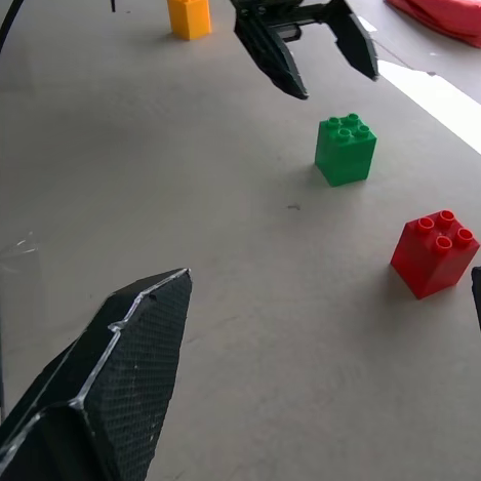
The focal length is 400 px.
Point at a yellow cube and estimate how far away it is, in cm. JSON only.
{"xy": [190, 13], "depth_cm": 41.6}
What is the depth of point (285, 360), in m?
0.204
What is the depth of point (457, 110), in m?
0.369
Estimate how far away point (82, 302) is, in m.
0.219
